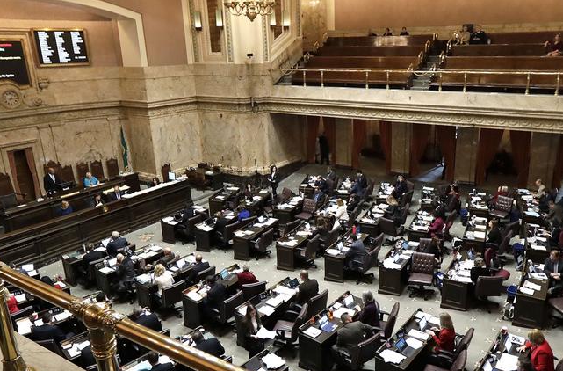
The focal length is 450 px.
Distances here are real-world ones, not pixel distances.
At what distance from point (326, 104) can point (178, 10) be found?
20.8ft

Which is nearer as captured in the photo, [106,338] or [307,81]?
[106,338]

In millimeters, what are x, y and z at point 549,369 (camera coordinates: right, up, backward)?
(3295, -2265, -5828)

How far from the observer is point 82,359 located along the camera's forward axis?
5.88m

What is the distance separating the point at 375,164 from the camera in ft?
60.1

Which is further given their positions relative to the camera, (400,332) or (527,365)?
(400,332)

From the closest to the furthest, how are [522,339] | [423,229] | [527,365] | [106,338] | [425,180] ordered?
1. [106,338]
2. [527,365]
3. [522,339]
4. [423,229]
5. [425,180]

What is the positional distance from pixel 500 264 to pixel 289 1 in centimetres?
1256

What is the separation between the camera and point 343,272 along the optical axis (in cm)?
944

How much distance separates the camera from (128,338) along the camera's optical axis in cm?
162

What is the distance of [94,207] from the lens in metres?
11.8

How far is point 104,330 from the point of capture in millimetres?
1663

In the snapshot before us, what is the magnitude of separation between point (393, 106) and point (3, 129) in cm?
1218

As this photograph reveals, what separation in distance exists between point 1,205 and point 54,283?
6065 mm

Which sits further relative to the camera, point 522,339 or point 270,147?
point 270,147

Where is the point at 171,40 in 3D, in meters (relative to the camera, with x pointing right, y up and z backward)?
(-3.96, 5.24, -15.96)

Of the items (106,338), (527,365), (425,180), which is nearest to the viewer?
(106,338)

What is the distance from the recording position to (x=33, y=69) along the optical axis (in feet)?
47.0

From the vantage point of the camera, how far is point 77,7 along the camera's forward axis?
13937mm

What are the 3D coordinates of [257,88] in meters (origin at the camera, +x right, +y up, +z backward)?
(-0.87, 3.50, -16.16)

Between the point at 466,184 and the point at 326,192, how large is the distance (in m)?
5.33

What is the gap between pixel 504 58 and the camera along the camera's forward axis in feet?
44.6

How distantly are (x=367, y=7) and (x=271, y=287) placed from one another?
55.3 feet
